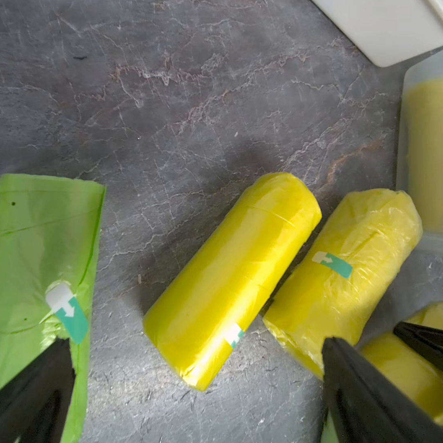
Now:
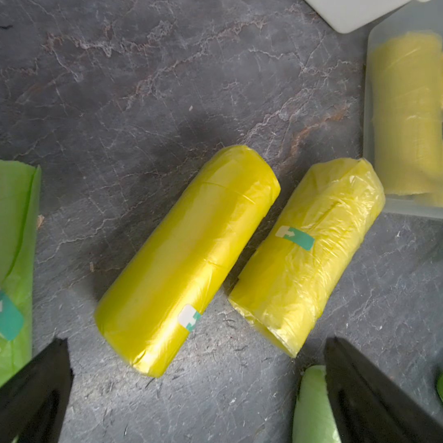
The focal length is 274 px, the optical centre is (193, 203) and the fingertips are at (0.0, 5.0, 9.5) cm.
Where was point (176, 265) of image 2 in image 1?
[223, 284]
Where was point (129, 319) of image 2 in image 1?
[178, 332]
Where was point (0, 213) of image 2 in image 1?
[76, 228]
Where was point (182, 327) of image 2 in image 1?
[227, 344]
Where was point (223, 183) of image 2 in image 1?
[269, 209]
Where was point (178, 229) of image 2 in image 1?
[225, 250]
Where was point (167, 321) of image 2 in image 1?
[215, 337]
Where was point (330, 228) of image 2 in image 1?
[369, 257]
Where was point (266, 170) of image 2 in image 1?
[310, 199]
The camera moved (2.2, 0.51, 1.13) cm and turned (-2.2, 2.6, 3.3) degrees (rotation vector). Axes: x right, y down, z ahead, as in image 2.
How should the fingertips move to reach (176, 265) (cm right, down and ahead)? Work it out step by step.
In image 1: (223, 284)
Lens distortion: small
Corrected for the turn = (223, 284) rotated by (2.2, -2.6, -3.3) degrees = (214, 271)
Disparity in x = 214 − 176 = 38 px
Pixels from centre = 214 − 193 = 21 px
Depth = (focal length × move right − pixels from centre × move ahead) ÷ disparity = (274 × 2.2 − 21 × 1.13) ÷ 38 = (602.8 − 23.73) ÷ 38 = 579.07 ÷ 38 = 15.2 cm
Right of the camera ≈ -1.0 cm
Down from the camera ≈ 3.2 cm
From the fingertips = (right, down, depth) − fingertips = (-1.0, 3.2, 15.2) − (0.0, 5.0, 9.5) = (-1.0, -1.8, 5.7) cm
Between the fingers? no
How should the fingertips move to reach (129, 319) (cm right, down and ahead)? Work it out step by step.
In image 1: (178, 332)
Lens distortion: small
Corrected for the turn = (178, 332) rotated by (2.2, -2.6, -3.3) degrees = (173, 321)
Disparity in x = 173 − 129 = 44 px
Pixels from centre = 173 − 193 = -20 px
Depth = (focal length × move right − pixels from centre × move ahead) ÷ disparity = (274 × 2.2 − (-20) × 1.13) ÷ 44 = (602.8 − (-22.6)) ÷ 44 = 625.4 ÷ 44 = 14.2 cm
Right of the camera ≈ -3.4 cm
Down from the camera ≈ 5.7 cm
From the fingertips = (right, down, depth) − fingertips = (-3.4, 5.7, 14.2) − (0.0, 5.0, 9.5) = (-3.4, 0.7, 4.7) cm
Between the fingers? no
